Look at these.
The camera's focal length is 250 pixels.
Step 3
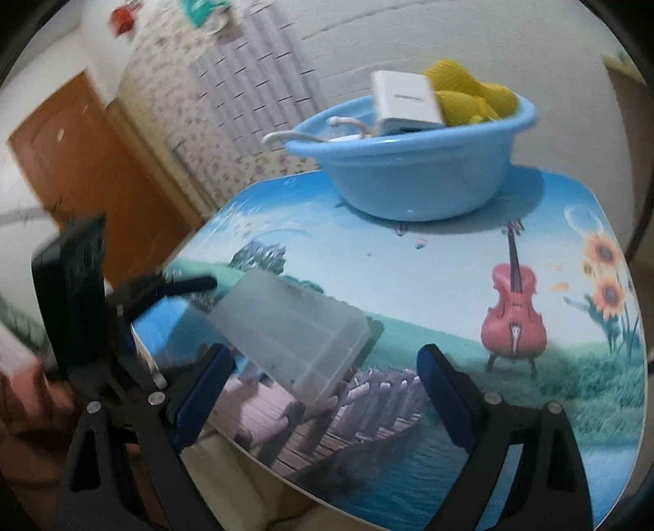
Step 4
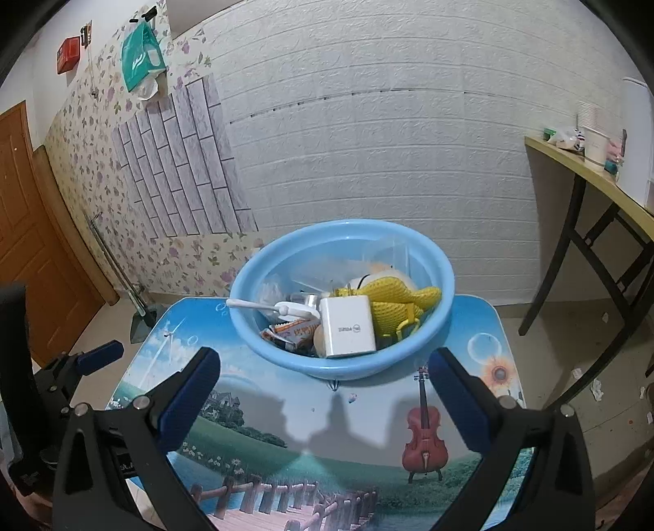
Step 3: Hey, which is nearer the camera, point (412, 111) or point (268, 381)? Point (412, 111), it seems.
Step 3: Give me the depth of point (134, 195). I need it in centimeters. That's 153.9 centimeters.
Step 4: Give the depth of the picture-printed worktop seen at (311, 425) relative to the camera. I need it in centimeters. Somewhere near 23.1 centimeters.
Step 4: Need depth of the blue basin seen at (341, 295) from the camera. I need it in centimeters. Its depth is about 19.9 centimeters.
